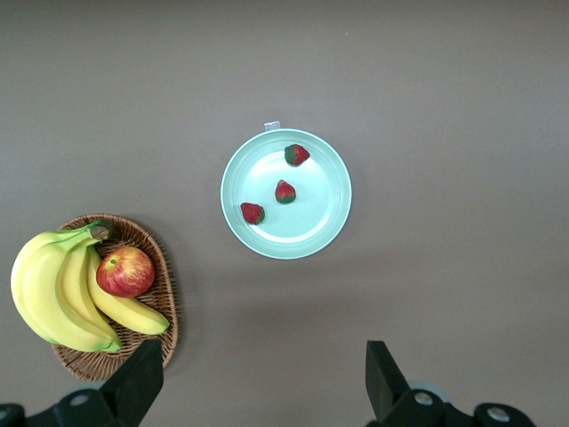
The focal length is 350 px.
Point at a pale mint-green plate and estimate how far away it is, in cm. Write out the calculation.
Location: (295, 229)
Endpoints: (220, 194), (351, 194)
Apparent span = 351 - 220 = 131 px
Physical span ≈ 19.9 cm
Distance from the camera = focal length × physical span / apparent span = 350 × 19.9 / 131 = 53.2 cm
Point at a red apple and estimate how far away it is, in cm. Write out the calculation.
Location: (125, 271)
Endpoints: (125, 246), (125, 296)
Apparent span = 296 - 246 = 50 px
Physical span ≈ 7.2 cm
Distance from the camera = focal length × physical span / apparent span = 350 × 7.2 / 50 = 50.4 cm
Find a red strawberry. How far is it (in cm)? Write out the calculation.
Location: (295, 153)
Endpoints: (287, 162), (302, 147)
Apparent span = √((302 - 287)² + (162 - 147)²) = 21 px
Physical span ≈ 3.2 cm
Distance from the camera = focal length × physical span / apparent span = 350 × 3.2 / 21 = 53.3 cm
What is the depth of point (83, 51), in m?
0.53
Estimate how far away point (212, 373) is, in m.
0.57
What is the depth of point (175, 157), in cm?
54.4
